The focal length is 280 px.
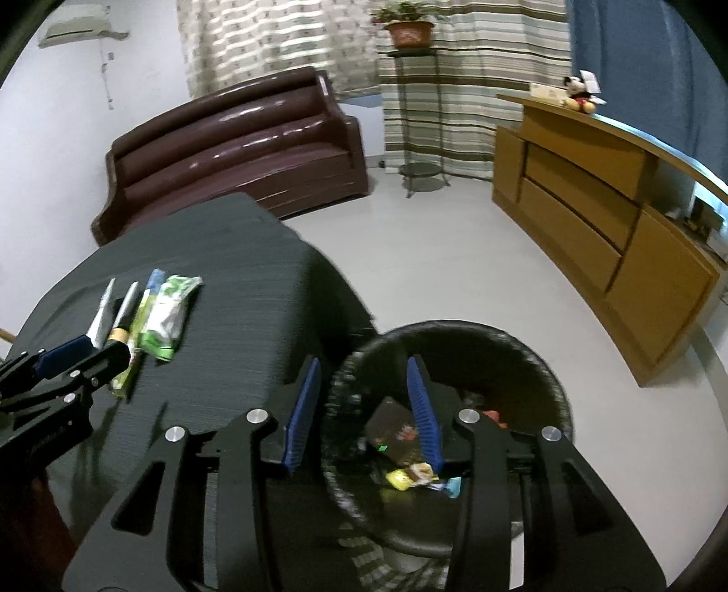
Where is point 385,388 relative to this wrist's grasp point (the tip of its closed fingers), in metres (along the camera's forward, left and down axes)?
(0.168, -0.021, 0.066)

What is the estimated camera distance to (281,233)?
370 millimetres

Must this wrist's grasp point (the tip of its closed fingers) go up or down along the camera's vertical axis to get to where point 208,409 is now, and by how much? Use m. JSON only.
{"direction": "down", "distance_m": 0.034}

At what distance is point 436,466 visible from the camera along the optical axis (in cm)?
6.3

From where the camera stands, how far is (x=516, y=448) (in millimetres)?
63

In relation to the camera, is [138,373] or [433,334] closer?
[138,373]

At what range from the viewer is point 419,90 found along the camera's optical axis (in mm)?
1494

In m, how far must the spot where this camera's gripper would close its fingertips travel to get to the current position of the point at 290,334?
0.08

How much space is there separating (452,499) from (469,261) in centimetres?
107.5

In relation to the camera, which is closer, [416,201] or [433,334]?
[433,334]

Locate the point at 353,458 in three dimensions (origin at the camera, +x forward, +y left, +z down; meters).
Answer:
(0.228, 0.011, 0.150)

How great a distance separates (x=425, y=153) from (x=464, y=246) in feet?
3.11

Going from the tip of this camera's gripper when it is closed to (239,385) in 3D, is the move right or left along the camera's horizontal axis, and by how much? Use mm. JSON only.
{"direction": "left", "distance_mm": 80}

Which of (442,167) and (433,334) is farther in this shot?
(442,167)

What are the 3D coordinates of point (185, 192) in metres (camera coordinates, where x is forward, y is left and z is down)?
(1.520, 1.205, -0.689)

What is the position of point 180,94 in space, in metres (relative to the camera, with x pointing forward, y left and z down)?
(1.534, 1.576, -1.713)

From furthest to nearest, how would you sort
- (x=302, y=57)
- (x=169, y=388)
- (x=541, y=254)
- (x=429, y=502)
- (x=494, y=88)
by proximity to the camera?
(x=302, y=57)
(x=494, y=88)
(x=541, y=254)
(x=429, y=502)
(x=169, y=388)

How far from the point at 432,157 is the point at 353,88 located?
2.748 feet

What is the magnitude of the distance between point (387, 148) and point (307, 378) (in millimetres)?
2244

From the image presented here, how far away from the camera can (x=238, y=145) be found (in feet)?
5.48

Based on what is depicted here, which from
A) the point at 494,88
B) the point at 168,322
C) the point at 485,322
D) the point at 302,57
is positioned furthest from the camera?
the point at 302,57

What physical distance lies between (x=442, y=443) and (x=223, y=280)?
0.24 meters

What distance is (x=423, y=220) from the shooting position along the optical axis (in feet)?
4.84

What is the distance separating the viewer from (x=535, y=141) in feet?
2.94

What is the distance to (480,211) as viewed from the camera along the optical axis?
4.863ft

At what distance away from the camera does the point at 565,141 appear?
71.3 cm

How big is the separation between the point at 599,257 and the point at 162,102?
3.11m
